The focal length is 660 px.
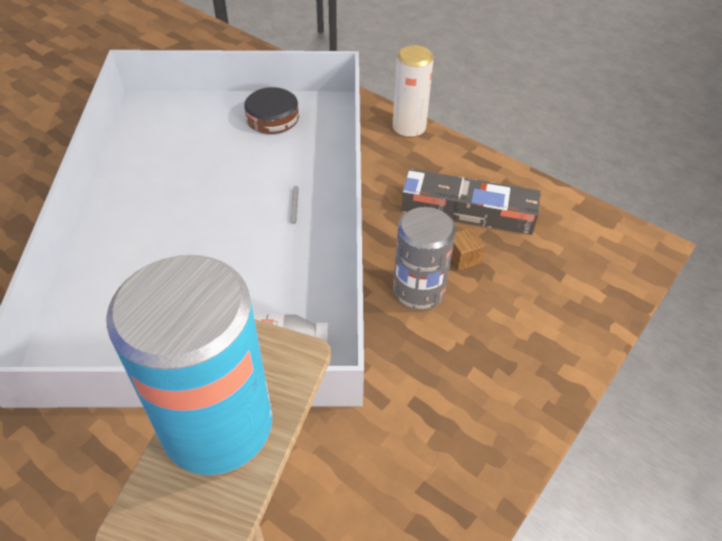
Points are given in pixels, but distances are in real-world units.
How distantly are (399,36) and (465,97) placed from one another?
0.476 meters

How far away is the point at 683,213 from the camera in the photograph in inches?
81.26

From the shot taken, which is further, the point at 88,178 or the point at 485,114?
the point at 485,114

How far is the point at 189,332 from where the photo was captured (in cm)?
29.5

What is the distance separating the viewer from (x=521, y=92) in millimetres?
2468

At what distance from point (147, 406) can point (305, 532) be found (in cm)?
37.9

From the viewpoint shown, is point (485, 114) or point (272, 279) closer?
point (272, 279)

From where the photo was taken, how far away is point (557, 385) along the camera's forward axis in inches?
29.97

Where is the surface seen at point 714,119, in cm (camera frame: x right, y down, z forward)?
(126.8, -54.2, 237.6)

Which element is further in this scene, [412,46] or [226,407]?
[412,46]

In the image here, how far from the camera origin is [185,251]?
0.883m

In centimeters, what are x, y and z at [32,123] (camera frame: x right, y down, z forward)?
(-52.5, -23.4, 105.9)

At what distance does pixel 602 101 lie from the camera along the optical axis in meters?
2.438

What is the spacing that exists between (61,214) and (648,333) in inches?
58.48

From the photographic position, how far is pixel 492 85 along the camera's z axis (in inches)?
98.26

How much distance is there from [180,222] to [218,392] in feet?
2.111

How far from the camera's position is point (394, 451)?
70.7cm
